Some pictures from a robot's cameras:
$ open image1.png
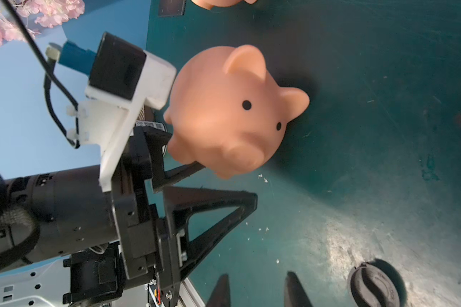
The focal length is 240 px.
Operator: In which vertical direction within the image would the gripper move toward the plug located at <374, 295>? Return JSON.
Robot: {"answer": "down"}
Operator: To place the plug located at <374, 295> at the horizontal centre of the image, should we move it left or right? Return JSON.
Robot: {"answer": "left"}
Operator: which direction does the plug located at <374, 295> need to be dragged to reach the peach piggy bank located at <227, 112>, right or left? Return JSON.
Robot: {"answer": "left"}
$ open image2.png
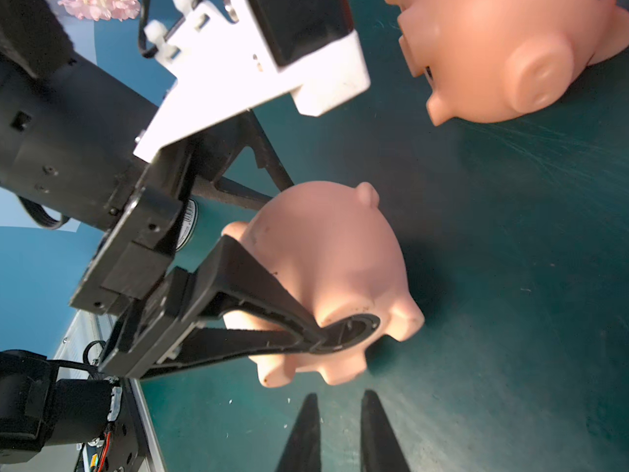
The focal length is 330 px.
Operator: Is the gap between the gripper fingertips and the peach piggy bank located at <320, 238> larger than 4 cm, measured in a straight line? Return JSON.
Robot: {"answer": true}
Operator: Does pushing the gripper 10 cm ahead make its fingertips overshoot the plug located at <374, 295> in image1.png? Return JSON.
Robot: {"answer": true}
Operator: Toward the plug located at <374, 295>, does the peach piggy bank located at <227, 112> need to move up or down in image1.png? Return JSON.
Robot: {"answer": "down"}
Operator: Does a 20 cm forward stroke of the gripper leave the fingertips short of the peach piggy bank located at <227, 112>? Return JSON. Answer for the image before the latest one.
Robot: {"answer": false}
